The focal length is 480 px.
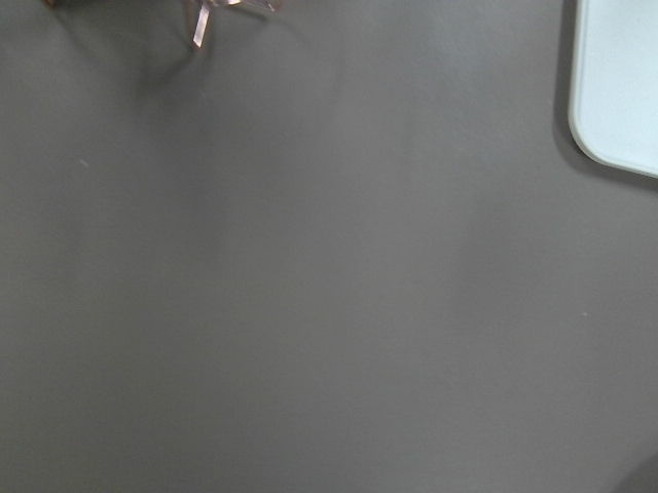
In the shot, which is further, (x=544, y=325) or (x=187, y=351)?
(x=544, y=325)

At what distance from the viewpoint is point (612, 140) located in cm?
35.7

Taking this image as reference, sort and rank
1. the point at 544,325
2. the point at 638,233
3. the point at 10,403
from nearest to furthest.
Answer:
the point at 10,403
the point at 544,325
the point at 638,233

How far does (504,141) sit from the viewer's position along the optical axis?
1.125ft

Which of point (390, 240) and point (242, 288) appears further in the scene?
point (390, 240)

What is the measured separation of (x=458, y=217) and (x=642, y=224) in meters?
0.152

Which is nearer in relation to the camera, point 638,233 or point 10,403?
point 10,403

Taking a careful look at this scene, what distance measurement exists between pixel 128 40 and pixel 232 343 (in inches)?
7.78

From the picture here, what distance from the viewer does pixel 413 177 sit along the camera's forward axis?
32.6 cm

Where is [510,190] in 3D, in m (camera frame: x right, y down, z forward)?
(0.129, -0.042, 0.340)

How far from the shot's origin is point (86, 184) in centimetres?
28.2

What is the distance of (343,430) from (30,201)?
232 mm

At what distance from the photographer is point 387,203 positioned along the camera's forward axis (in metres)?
0.320

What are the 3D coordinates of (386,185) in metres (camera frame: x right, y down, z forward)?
(0.038, -0.043, 0.321)

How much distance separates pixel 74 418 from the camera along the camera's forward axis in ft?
0.883

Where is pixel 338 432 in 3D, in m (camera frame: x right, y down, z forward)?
(0.006, 0.115, 0.299)

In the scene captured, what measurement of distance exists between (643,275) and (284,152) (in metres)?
0.281

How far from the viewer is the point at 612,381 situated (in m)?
0.344

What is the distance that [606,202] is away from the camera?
0.356 meters

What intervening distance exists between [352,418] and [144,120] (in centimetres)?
22.5

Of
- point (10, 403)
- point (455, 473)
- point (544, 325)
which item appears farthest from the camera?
point (544, 325)

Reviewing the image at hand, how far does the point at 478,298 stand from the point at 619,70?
0.693 ft

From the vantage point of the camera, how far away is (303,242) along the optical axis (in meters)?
0.306
